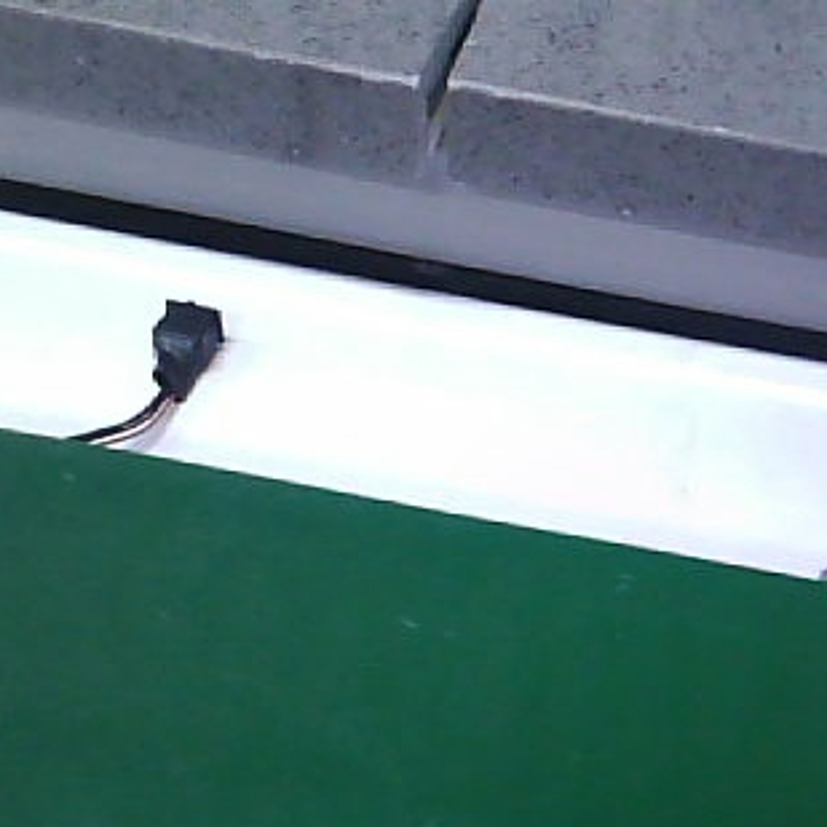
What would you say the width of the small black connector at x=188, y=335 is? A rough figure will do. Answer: 1 inch
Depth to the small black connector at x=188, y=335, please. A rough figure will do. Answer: 19 inches
